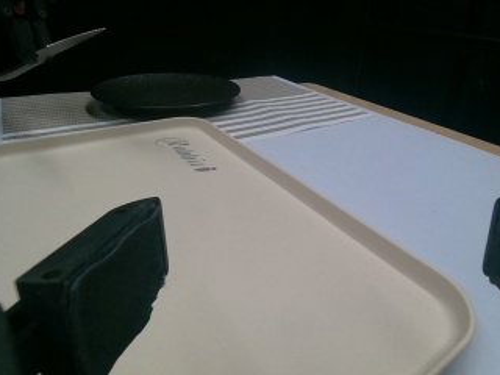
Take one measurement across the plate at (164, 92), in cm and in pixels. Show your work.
Physical span ≈ 20.8 cm
Edges: (91, 92), (239, 92)
Apparent span = 239 − 91 = 148 px
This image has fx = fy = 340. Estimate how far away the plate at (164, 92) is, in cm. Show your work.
Depth = focal length × physical span / apparent span = 340 × 20.8 / 148 = 47.8 cm
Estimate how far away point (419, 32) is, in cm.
126.6
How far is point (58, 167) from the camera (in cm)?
30.7
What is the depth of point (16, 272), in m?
0.194
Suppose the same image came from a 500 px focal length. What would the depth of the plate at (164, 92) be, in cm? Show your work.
Depth = focal length × physical span / apparent span = 500 × 20.8 / 148 = 70.3 cm
